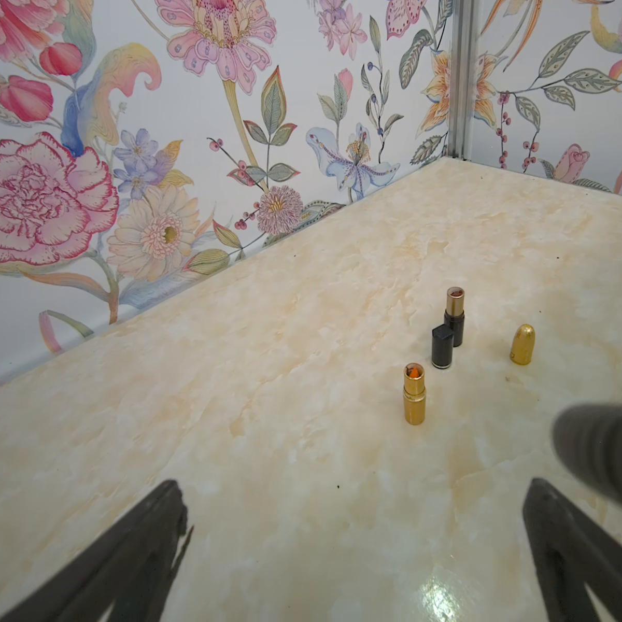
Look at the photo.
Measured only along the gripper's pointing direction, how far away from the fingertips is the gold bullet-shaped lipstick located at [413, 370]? 17.2 centimetres.
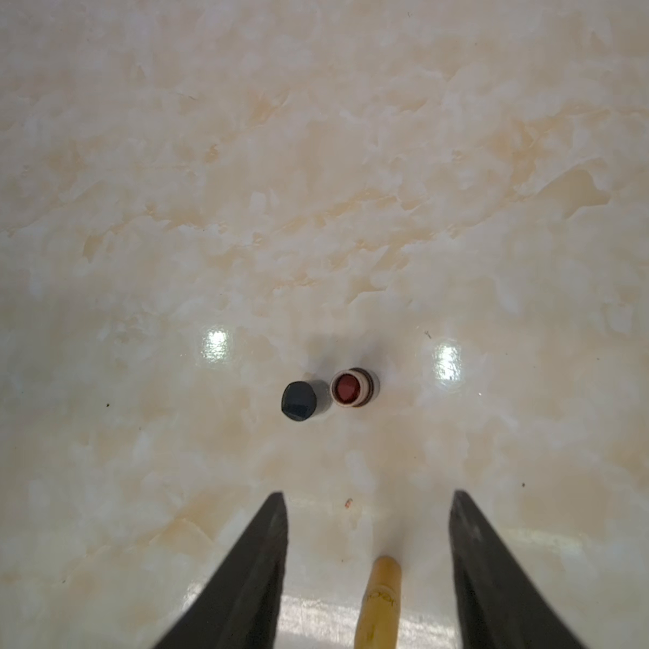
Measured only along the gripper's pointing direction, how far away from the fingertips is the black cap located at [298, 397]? 9.4 centimetres.
